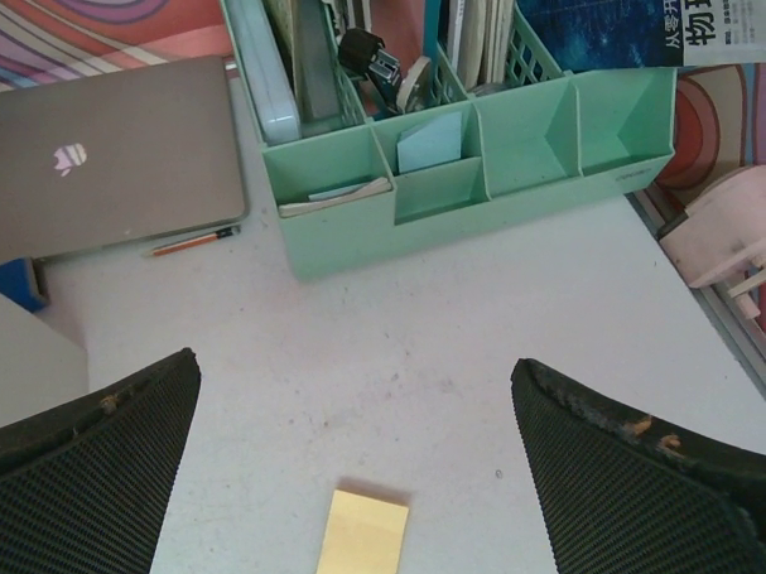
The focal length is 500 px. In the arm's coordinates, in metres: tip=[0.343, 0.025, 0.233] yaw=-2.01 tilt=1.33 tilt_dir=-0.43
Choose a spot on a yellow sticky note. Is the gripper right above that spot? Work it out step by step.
Yellow sticky note: pixel (357, 567)
Where the gripper would land: (371, 473)
Offset right in the image ≈ -0.009 m
Offset up in the image ≈ -0.059 m
Image right, in the arm's axes = (cos(yaw), sin(yaw)) = (cos(-2.01), sin(-2.01)) = (-0.425, -0.905)
Image up, in the arm's axes = (-sin(yaw), cos(yaw)) = (0.905, -0.425)
Move = offset right × image right + offset up × image up = -0.009 × (-0.425, -0.905) + (-0.059) × (0.905, -0.425) = (-0.050, 0.033) m
Target = tip + move = (0.343, 0.025) + (-0.050, 0.033) = (0.293, 0.058) m
Length of the move = √((-0.050)² + 0.033²) = 0.060 m
Lined up (within 0.02 m)? 0.060 ≥ 0.02, so no
